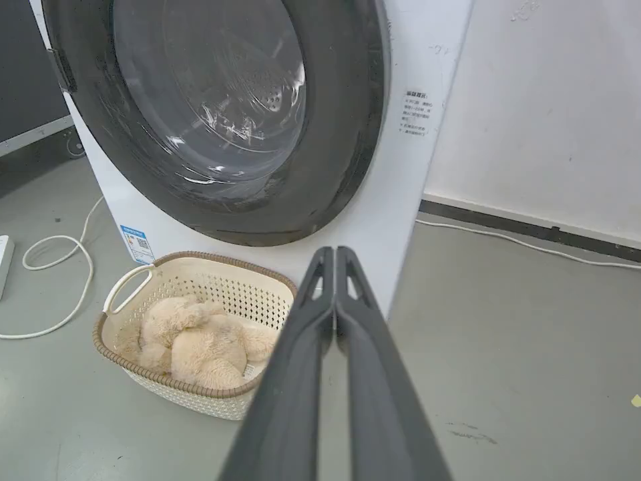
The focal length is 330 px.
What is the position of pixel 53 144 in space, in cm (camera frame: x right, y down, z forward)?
(-106.1, -38.2, 128.6)

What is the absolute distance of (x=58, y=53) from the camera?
1.483 feet

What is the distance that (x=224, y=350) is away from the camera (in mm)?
541

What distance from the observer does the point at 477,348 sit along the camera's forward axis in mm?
676

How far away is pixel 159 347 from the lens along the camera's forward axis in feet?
1.795

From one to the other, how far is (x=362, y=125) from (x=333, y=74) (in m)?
0.059

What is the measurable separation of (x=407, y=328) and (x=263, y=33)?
60.4cm

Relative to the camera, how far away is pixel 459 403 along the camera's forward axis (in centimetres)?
58.9

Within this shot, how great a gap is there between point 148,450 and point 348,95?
1.955 feet

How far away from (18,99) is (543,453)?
1.600m

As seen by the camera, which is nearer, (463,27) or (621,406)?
(463,27)

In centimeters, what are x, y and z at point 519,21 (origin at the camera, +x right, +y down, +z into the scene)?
(42.8, -47.3, 67.4)

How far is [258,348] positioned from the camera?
1.931 feet

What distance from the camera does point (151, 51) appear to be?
465 mm

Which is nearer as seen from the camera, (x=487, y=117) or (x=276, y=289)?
(x=276, y=289)

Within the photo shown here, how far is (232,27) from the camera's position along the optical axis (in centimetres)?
41.0

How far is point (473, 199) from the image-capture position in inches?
37.61

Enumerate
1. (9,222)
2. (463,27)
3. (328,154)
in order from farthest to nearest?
(9,222) → (328,154) → (463,27)

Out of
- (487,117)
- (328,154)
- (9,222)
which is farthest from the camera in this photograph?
(9,222)

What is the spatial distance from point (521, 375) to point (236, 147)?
0.679m

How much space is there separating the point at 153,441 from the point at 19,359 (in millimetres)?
343

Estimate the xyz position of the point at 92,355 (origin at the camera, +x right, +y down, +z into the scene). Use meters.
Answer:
(-0.443, 0.223, 0.635)

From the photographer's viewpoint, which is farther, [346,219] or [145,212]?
[145,212]
